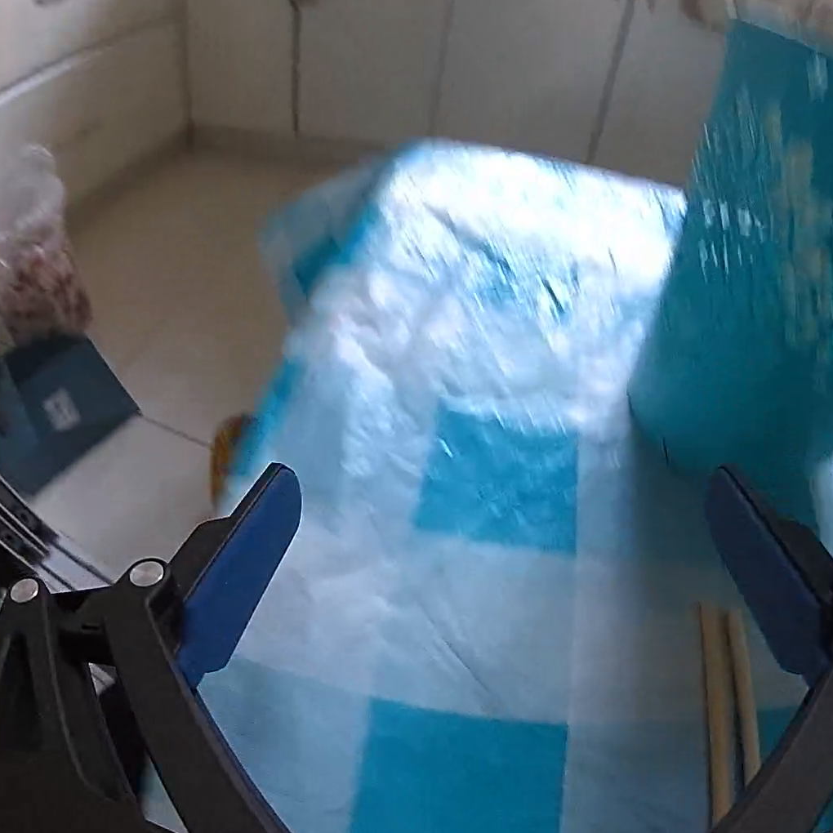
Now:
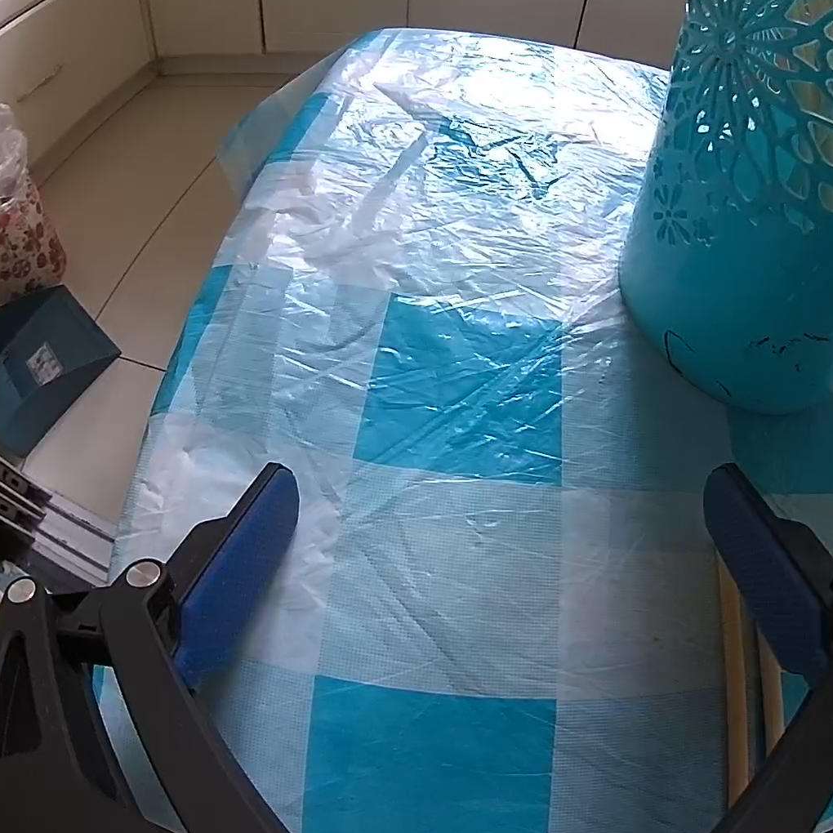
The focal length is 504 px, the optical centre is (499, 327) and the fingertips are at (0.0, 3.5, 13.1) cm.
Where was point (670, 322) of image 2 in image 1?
[667, 428]
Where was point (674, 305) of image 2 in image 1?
[672, 414]
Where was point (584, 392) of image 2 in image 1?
[596, 481]
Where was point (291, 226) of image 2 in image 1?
[355, 330]
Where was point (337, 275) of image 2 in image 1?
[395, 376]
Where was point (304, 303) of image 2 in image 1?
[368, 397]
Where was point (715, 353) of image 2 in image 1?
[705, 452]
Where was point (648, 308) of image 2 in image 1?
[651, 417]
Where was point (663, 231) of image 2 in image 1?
[665, 355]
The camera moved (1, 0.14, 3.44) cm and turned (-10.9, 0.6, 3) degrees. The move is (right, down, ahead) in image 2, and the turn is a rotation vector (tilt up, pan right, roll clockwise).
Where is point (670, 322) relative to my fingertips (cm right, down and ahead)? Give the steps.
Match in image 1: (667, 428)
Lens distortion: small
Without the rotation = (667, 428) rotated by (10.9, -0.6, -3) degrees = (661, 322)
Shift in x = 661 - 670 = -9 px, too small to triangulate
Estimated depth ~ 14.7 cm
Right of the camera ~ 5.2 cm
Down from the camera ~ -0.2 cm
From the fingertips = (right, down, depth) - fingertips = (5.2, -0.2, 14.7) - (0.0, 3.5, 13.1) = (5.2, -3.7, 1.6) cm
Between the fingers? no
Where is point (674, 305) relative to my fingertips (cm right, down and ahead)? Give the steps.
Match in image 1: (672, 414)
Lens distortion: small
Without the rotation = (672, 414) rotated by (10.9, -0.6, -3) degrees = (666, 308)
Shift in x = 666 - 674 = -8 px, too small to triangulate
Estimated depth ~ 14.3 cm
Right of the camera ~ 5.2 cm
Down from the camera ~ -0.7 cm
From the fingertips = (right, down, depth) - fingertips = (5.2, -0.7, 14.3) - (0.0, 3.5, 13.1) = (5.2, -4.2, 1.2) cm
Between the fingers? no
